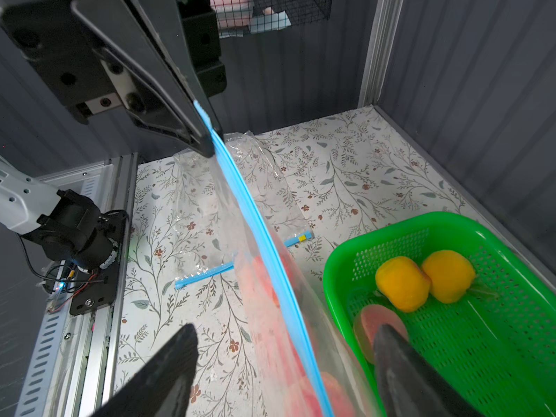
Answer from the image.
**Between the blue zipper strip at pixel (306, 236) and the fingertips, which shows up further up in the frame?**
the blue zipper strip at pixel (306, 236)

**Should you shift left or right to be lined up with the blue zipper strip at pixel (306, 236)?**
right

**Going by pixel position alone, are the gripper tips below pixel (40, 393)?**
no

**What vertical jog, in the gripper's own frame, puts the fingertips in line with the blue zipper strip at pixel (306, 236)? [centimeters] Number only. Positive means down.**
17.9

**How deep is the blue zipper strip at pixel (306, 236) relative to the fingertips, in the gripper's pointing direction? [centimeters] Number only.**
33.7

